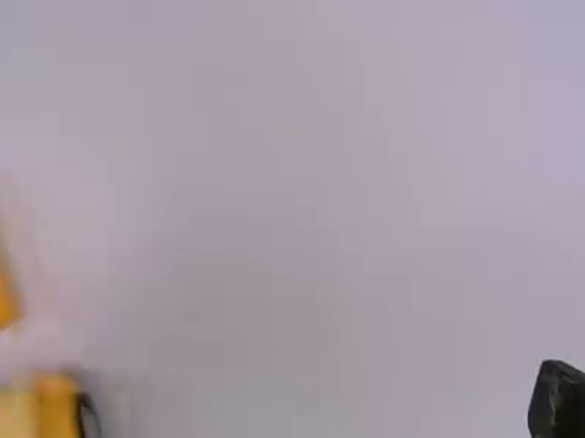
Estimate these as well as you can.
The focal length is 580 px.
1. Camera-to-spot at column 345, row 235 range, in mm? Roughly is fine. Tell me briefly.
238 mm, roughly.
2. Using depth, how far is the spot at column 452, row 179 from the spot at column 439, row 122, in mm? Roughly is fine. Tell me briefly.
Estimated: 25 mm.
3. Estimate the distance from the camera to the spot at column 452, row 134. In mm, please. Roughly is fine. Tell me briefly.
250 mm from the camera.
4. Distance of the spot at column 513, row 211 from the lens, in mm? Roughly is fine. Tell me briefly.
Looks like 254 mm.
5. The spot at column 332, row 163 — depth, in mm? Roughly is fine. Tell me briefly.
I'd say 238 mm.
